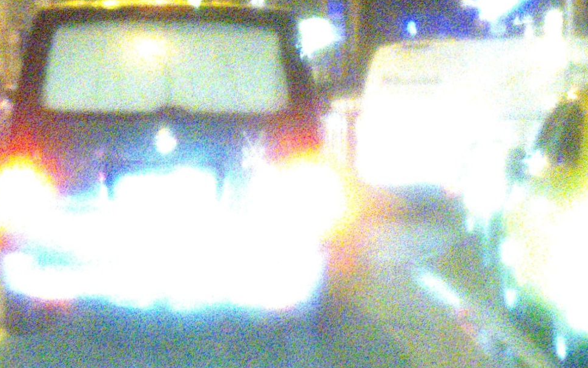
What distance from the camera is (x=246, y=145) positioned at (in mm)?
10945

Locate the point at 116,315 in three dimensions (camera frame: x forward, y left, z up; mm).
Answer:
(10949, 936, -689)

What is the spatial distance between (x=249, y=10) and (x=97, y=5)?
81cm

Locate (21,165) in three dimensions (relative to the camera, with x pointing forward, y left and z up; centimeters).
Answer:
(1108, 146, 10)

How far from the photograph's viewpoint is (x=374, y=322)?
43.2 ft

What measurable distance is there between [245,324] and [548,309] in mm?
1605

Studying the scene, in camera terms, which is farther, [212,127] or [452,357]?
[452,357]

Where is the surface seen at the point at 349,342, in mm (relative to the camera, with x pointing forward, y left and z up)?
(12031, -322, -903)

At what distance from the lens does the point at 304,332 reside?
36.3ft

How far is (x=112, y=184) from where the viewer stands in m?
10.9

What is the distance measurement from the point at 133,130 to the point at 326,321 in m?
1.46

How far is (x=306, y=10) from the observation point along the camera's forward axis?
1102cm

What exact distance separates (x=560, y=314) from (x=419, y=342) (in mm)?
1880

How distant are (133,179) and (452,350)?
220cm

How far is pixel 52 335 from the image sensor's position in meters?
11.2

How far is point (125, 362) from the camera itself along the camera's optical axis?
429 inches

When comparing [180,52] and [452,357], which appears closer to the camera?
[180,52]

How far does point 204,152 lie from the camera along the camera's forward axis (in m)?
10.9

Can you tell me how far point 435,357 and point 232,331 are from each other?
121cm

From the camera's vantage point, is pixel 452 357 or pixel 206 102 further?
pixel 452 357

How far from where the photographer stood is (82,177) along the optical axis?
430 inches
